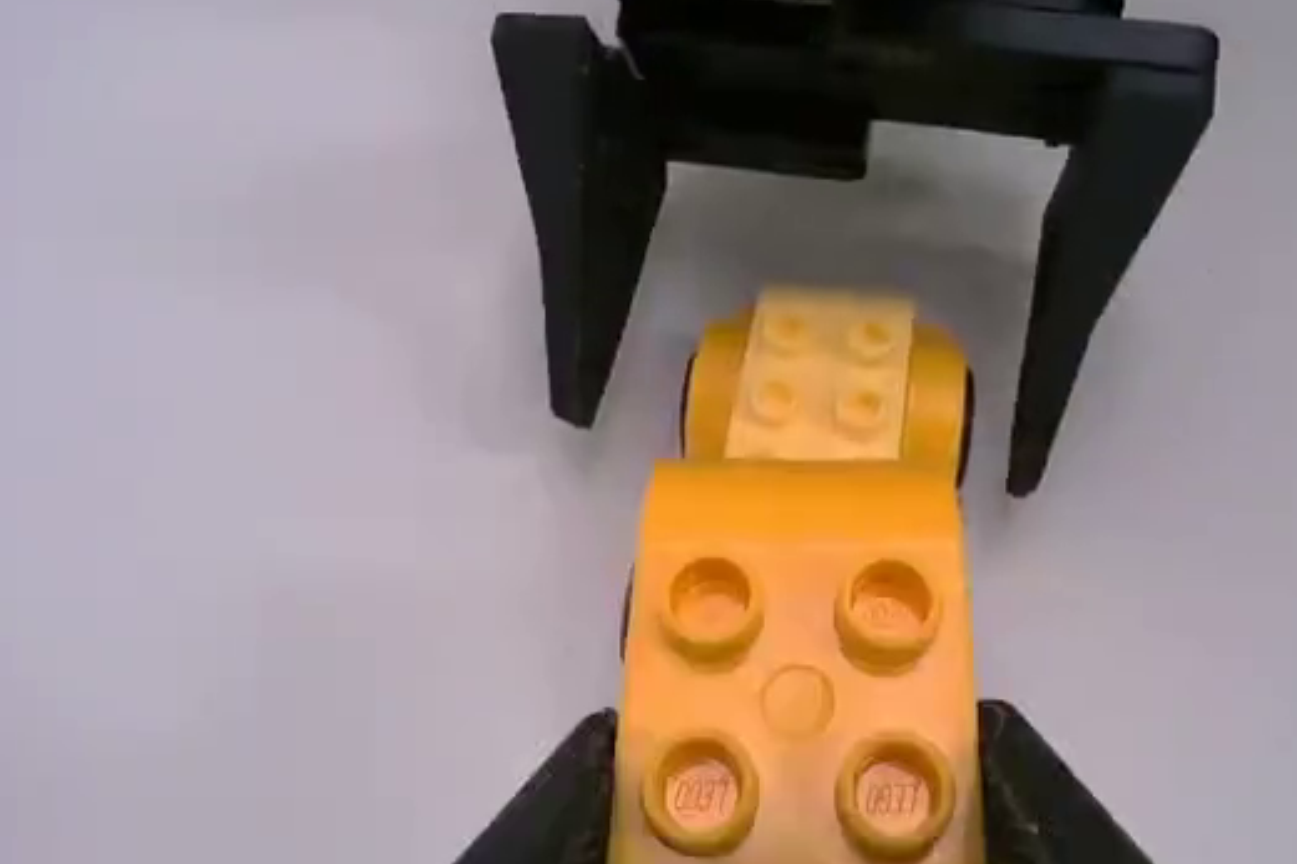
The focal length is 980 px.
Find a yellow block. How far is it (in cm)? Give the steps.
Location: (800, 827)
Edges: (621, 728), (974, 728)
Span in the image = 974 - 621 = 353 px
Physical span ≈ 3.1 cm
Depth = focal length * physical span / span in the image = 980 * 3.1 / 353 = 8.6 cm
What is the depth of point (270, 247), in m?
0.259
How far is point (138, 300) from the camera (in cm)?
25.1
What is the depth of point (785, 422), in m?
0.180
